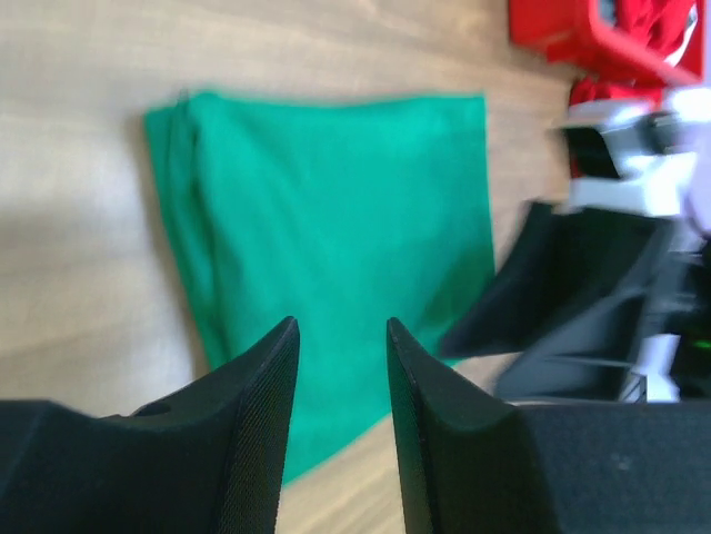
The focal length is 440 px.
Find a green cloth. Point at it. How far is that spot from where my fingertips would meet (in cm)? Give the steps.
Where the fingertips would meet: pixel (339, 327), depth: about 14.9 cm
Green cloth: pixel (339, 217), depth: about 24.6 cm
Ahead = object depth - fingertip depth = 24.6 - 14.9 = 9.7 cm
Right of the fingertips: about -0.4 cm
Down from the fingertips: about -5.0 cm
Total distance = sqrt(ahead^2 + right^2 + down^2) = sqrt(9.7^2 + (-0.4)^2 + (-5.0)^2) = 10.9 cm
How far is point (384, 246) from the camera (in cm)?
27.0
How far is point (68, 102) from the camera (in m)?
0.17
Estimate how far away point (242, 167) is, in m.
0.20
